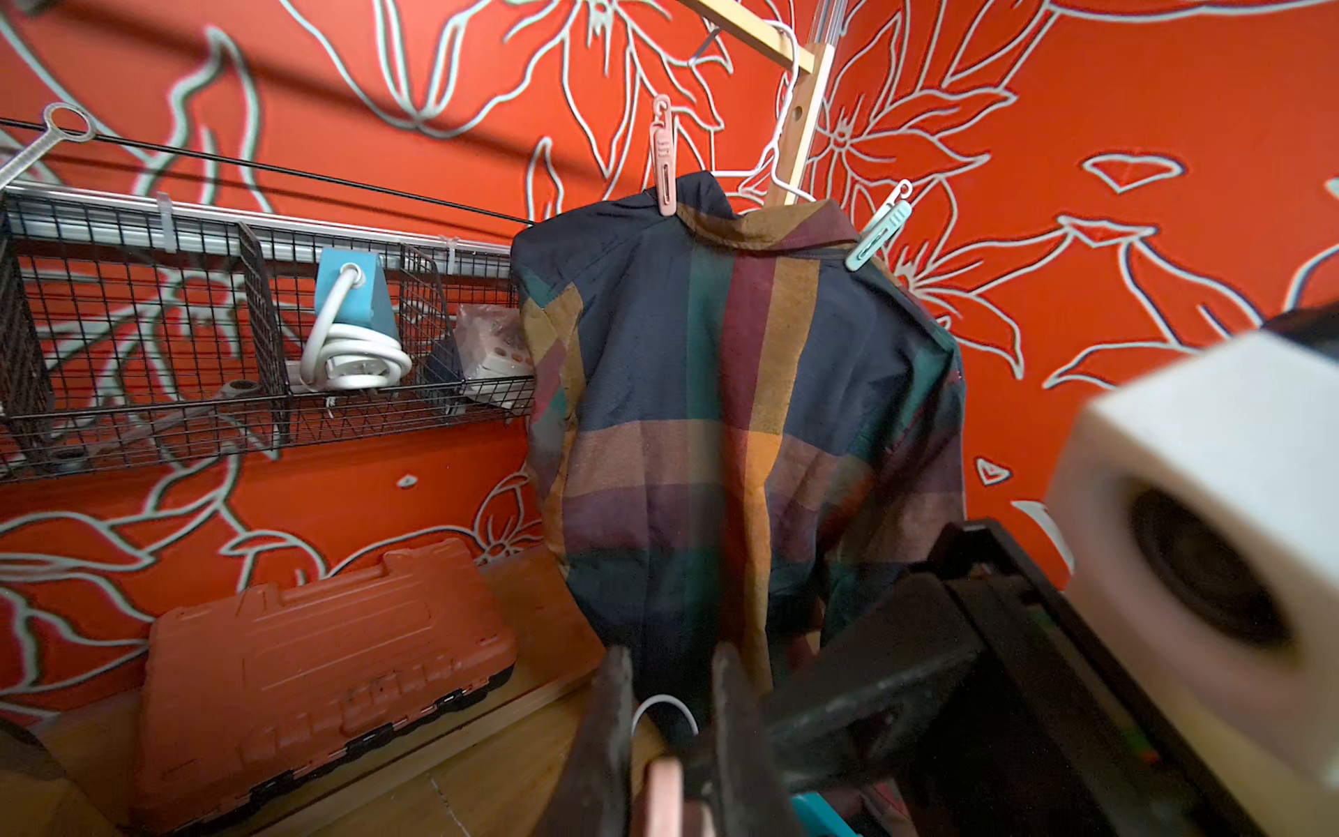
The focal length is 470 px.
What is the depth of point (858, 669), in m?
0.104
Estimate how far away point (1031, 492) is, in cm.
62.9
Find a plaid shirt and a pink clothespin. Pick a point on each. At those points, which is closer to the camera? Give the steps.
Plaid shirt: at (746, 463), depth ≈ 36.3 cm
Pink clothespin: at (662, 141), depth ≈ 32.7 cm
Comparison: 32.7 < 36.3
Closer: pink clothespin
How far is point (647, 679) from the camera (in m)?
0.420
